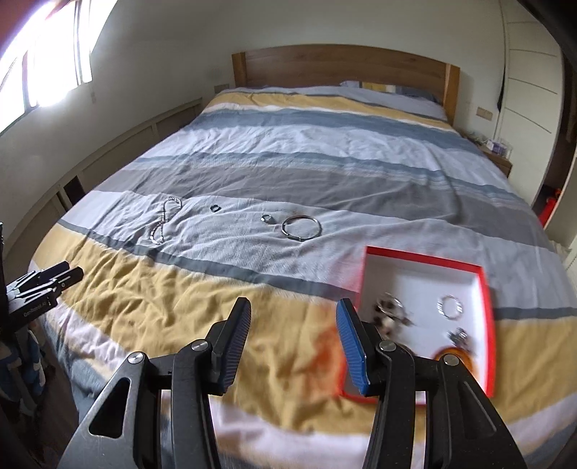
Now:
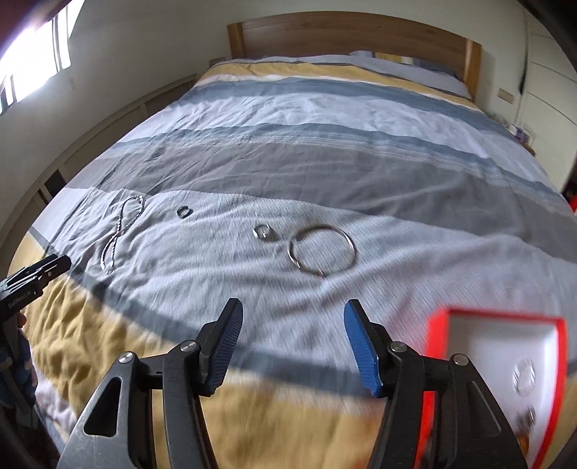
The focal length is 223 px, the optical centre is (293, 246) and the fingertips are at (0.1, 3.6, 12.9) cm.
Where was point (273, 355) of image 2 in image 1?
[272, 275]
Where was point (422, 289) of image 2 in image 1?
[361, 247]
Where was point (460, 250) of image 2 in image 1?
[389, 227]
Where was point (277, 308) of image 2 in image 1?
[275, 254]
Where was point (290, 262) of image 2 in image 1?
[282, 234]
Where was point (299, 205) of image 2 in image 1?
[289, 205]
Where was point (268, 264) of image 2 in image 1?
[270, 234]
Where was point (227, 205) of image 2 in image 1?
[244, 205]
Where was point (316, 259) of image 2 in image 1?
[298, 232]
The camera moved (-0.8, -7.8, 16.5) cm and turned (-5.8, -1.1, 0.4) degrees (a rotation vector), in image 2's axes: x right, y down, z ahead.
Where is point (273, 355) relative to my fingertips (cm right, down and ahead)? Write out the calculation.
Match in image 1: (272, 275)
Lens distortion: too large to triangulate
Depth by eye ~ 16.4 cm
Right of the camera ~ -1.6 cm
Down from the camera ~ 8.8 cm
Offset = (right, down, depth) - fingertips = (-1.6, 8.8, 16.4) - (0.1, 3.6, 12.9) = (-1.7, 5.2, 3.5) cm
If I closed now, would that point be between the fingertips? no
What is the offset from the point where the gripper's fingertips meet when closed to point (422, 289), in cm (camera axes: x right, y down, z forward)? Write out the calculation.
Match in image 1: (361, 247)
Lens distortion: too large to triangulate
Depth by eye ~ 18.7 cm
Right of the camera ~ 12.5 cm
Down from the camera ~ 4.2 cm
Offset = (right, down, depth) - fingertips = (12.5, 4.2, 18.7) - (0.1, 3.6, 12.9) = (12.4, 0.6, 5.8) cm
If I closed now, would that point be between the fingertips? no
